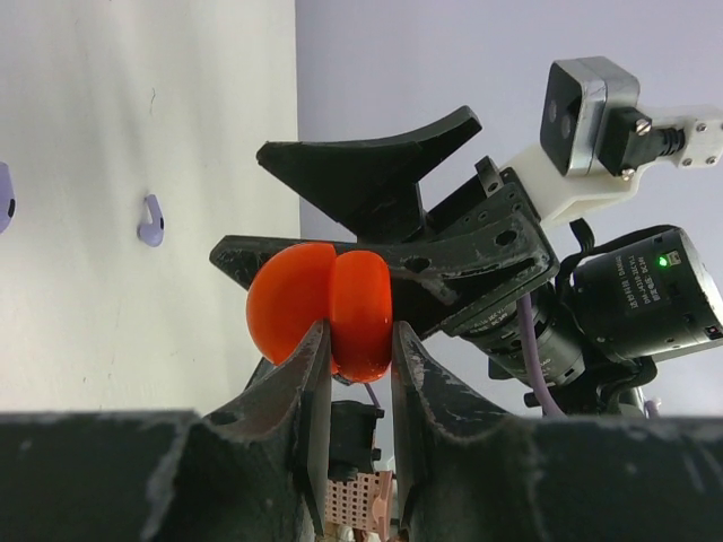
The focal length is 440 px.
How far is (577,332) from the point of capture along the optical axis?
0.798ft

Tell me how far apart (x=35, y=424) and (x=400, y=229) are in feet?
0.73

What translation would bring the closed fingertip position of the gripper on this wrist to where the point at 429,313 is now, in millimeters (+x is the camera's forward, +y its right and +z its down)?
(26, 27, -2)

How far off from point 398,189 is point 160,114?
16.5 centimetres

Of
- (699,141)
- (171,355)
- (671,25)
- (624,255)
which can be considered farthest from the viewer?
(671,25)

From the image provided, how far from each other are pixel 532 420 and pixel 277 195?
551 millimetres

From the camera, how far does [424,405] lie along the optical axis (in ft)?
0.26

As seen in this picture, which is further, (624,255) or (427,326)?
(624,255)

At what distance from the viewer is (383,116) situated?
26.69 inches

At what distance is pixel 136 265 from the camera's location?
27.1 centimetres

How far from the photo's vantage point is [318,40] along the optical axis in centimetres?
64.1

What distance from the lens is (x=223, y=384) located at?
42.9 cm

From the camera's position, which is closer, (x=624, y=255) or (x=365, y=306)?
(x=365, y=306)

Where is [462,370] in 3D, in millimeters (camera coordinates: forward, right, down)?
(789, 168, 181)

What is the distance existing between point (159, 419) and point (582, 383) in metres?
0.28

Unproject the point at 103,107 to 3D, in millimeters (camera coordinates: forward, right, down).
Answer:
(232, -141, -86)

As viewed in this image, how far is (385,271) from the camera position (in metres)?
0.14

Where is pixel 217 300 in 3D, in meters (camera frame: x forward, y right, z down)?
(0.401, -0.138, 0.028)

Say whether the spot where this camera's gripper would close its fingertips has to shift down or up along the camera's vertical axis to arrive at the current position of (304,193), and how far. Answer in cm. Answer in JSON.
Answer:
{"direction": "up", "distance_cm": 6.4}

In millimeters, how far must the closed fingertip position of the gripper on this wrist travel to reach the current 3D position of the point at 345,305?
18

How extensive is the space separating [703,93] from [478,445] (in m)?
0.80

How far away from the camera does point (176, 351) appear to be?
33.1 centimetres

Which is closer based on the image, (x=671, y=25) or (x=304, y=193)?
(x=304, y=193)

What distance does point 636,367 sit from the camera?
0.25m

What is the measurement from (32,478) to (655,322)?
241 millimetres

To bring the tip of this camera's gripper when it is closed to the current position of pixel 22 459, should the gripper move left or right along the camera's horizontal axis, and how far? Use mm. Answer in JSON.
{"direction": "left", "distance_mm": 23}

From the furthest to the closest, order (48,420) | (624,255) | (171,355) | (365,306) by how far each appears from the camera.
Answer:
(171,355) → (624,255) → (365,306) → (48,420)
